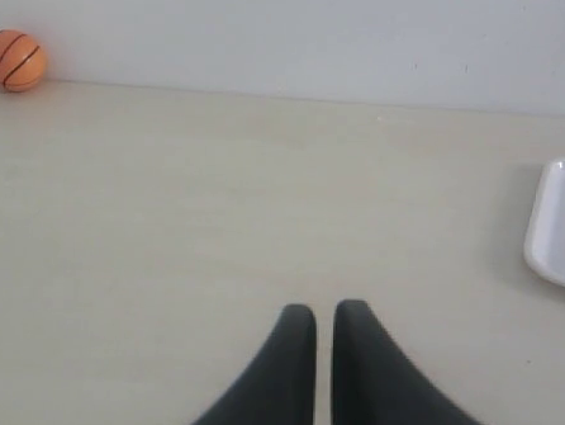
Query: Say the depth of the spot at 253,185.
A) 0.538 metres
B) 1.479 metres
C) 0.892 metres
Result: A
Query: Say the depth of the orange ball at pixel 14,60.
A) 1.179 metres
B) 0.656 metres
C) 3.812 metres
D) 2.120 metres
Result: B
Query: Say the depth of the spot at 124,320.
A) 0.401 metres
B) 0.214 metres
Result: A
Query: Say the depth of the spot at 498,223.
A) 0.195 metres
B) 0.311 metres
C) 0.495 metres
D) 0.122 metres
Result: C
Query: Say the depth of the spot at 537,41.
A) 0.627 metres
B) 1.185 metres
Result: A
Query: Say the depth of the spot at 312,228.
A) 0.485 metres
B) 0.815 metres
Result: A
